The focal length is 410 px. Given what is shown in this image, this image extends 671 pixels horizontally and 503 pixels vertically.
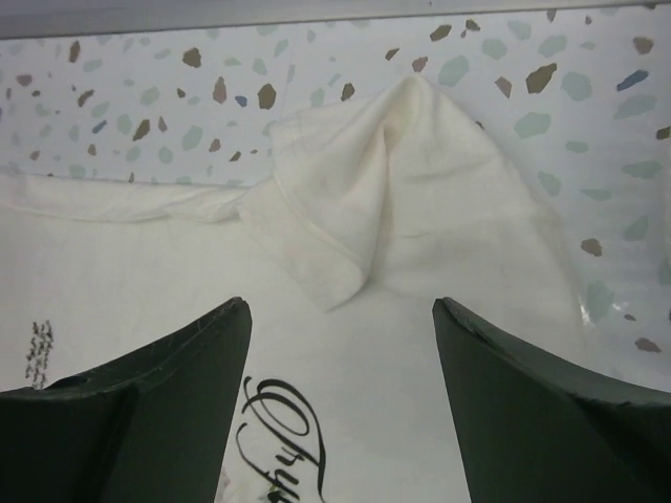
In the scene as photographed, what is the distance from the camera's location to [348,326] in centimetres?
25.7

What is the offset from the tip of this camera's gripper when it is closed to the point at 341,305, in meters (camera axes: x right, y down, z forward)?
(0.000, 0.012, 0.111)

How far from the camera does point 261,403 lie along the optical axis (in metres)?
0.270

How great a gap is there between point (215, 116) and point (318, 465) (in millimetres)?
251

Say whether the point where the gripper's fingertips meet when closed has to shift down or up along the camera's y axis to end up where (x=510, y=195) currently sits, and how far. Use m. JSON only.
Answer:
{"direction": "up", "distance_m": 0.054}

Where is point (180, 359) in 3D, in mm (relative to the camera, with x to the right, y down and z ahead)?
(-35, 22, 88)

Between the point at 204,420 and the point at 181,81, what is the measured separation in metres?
0.292

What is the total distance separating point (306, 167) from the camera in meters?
0.275

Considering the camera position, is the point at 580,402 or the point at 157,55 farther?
the point at 157,55

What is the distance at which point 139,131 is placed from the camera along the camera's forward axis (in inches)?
12.76

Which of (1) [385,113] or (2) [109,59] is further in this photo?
(2) [109,59]

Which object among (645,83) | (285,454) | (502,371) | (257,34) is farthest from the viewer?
(257,34)

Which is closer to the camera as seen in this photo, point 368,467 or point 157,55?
point 368,467

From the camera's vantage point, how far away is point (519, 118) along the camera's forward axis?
238mm

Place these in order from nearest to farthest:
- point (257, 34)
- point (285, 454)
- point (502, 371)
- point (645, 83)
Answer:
point (502, 371) → point (645, 83) → point (285, 454) → point (257, 34)

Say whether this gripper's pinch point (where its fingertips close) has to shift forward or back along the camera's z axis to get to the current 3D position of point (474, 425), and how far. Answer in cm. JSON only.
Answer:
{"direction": "back", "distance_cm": 4.5}

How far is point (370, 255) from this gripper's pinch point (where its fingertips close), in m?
0.111

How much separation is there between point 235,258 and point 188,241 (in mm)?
42

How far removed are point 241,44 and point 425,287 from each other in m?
0.222

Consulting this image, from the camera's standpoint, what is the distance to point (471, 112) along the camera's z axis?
0.247 m

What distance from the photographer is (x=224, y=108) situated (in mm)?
301

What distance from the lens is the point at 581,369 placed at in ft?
0.275

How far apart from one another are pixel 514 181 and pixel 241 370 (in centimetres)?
18.3

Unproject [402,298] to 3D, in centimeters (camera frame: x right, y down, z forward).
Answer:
(3.5, 2.4, 24.9)

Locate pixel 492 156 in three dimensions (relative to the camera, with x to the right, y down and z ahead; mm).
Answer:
(87, -59, 240)

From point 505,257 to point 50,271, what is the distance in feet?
1.155

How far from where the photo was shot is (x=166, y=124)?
317mm
